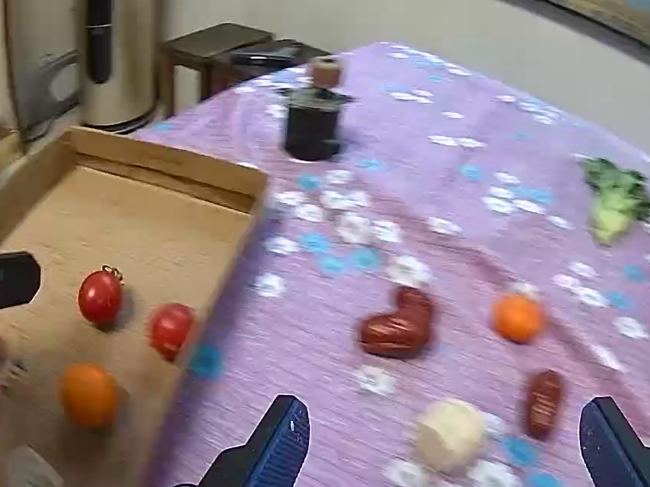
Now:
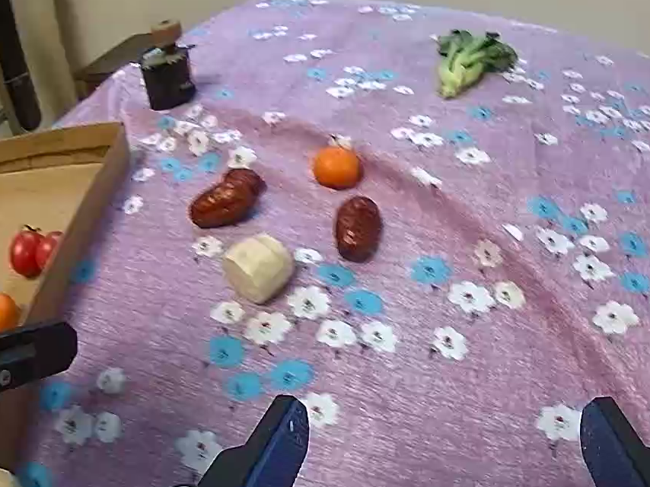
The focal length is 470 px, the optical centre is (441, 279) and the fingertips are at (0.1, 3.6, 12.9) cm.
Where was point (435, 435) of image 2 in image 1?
out of view
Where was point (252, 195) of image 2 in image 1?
[426, 329]
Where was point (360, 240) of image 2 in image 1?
[550, 421]
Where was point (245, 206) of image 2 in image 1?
[421, 342]
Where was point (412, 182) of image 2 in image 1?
[588, 356]
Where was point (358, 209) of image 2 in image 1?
[553, 389]
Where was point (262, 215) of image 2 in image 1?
[436, 355]
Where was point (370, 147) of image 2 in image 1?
[549, 303]
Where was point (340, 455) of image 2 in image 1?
out of view
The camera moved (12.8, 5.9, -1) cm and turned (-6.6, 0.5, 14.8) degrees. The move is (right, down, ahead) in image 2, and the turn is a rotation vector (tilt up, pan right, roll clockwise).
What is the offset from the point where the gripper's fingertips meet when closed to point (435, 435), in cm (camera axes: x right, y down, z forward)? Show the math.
In image 1: out of view, so can't triangulate
Estimated depth ≈ 22.0 cm
Right of the camera ≈ -0.3 cm
Down from the camera ≈ 7.6 cm
From the fingertips = (right, down, depth) - fingertips = (-0.3, 7.6, 22.0) - (0.1, 3.6, 12.9) = (-0.4, 4.0, 9.1) cm
Between the fingers? no
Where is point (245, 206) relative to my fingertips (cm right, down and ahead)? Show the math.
In image 1: (421, 342)
Lens distortion: too large to triangulate
Estimated depth ≈ 29.8 cm
Right of the camera ≈ -13.4 cm
Down from the camera ≈ -5.0 cm
From the fingertips = (right, down, depth) - fingertips = (-13.4, -5.0, 29.8) - (0.1, 3.6, 12.9) = (-13.5, -8.6, 16.9) cm
Between the fingers? no
